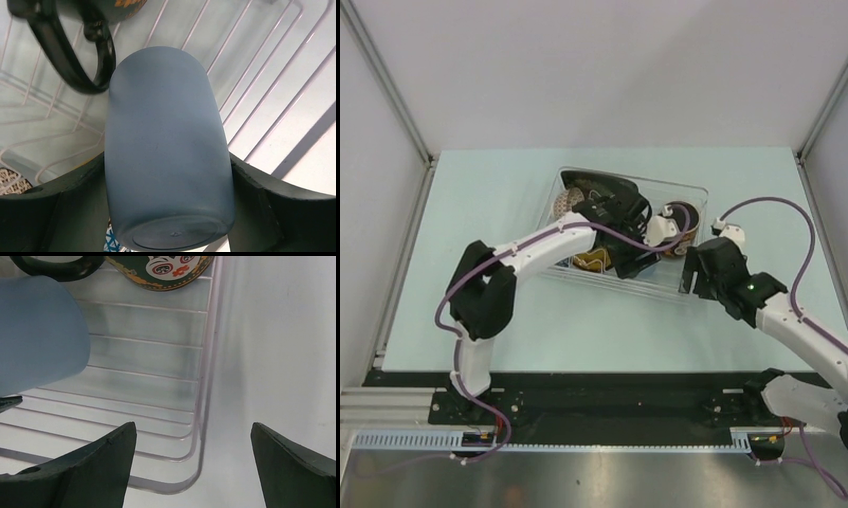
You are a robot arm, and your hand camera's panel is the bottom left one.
[request] Would the tool's pointing direction hit within 2 inches of the cup at (36, 335)? Answer yes or no.
[reply] no
[request] How far must the end effector move forward until its tips are level with the cup at (36, 335)?
[reply] 1.7 inches
